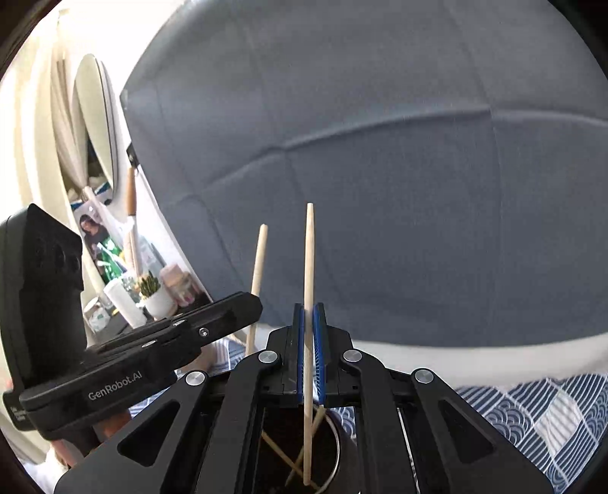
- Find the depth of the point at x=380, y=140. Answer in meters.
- 0.181 meters
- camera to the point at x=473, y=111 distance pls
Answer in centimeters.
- 12.4 centimeters
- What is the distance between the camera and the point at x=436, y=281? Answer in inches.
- 9.1 inches
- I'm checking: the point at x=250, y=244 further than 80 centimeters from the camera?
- no
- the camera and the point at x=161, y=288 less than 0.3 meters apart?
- no
